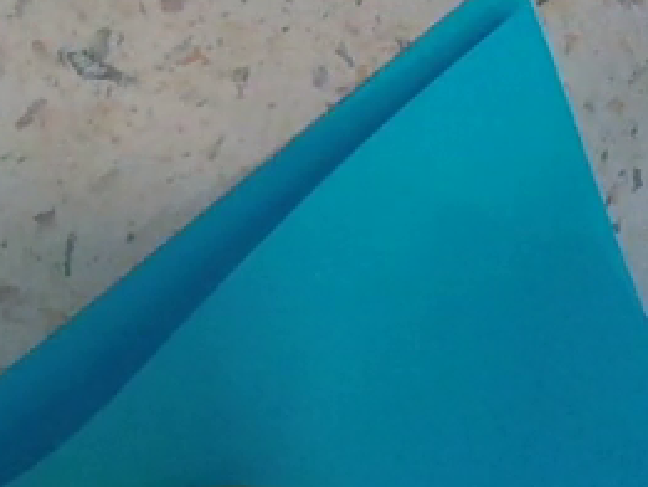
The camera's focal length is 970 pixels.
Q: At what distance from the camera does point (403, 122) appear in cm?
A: 10.8 centimetres
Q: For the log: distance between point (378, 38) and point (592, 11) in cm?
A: 4.1 centimetres
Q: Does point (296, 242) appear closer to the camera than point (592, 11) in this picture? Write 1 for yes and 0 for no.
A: 1
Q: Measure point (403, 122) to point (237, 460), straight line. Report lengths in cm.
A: 4.1 centimetres
